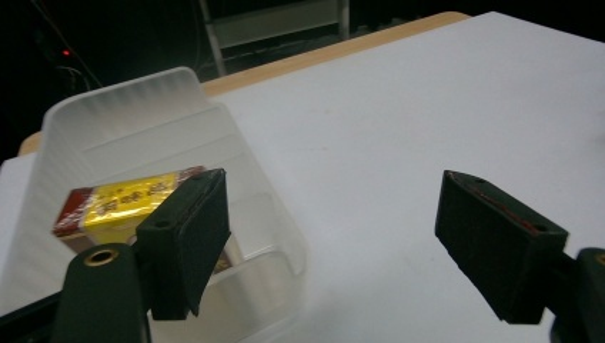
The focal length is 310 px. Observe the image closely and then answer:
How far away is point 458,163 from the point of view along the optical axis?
300 millimetres

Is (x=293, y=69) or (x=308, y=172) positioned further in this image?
(x=293, y=69)

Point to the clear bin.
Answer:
[179, 93]

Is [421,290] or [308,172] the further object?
[308,172]

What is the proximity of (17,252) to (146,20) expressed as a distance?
4.727ft

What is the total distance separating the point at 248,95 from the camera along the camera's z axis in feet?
1.400

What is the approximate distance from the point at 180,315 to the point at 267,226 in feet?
0.546

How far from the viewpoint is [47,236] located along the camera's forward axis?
0.187 m

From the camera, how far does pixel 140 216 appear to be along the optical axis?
0.125 metres

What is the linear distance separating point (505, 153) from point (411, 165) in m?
0.094

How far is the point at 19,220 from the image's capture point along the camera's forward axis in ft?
0.574

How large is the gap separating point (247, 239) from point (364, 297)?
9.6 cm

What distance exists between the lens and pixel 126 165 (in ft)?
0.901

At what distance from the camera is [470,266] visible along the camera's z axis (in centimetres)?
8.5

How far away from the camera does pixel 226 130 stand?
29.8 centimetres

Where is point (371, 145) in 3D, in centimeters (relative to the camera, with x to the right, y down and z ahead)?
(7.3, -2.8, 33.1)

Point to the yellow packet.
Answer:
[121,202]

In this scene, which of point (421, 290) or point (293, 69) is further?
point (293, 69)

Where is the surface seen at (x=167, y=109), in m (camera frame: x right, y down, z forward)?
(-0.135, -0.062, 0.309)
